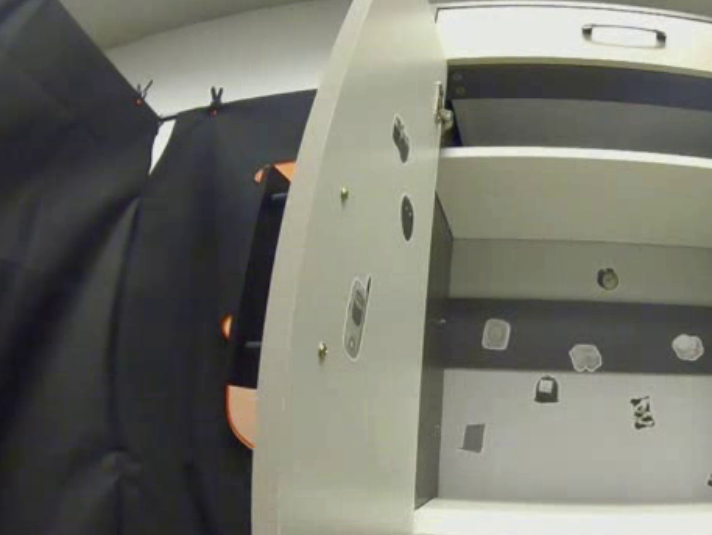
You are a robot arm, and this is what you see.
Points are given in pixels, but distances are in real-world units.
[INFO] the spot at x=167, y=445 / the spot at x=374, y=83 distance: 115.4 cm
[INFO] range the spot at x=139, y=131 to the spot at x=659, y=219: 145.6 cm
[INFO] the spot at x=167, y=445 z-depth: 117.1 cm
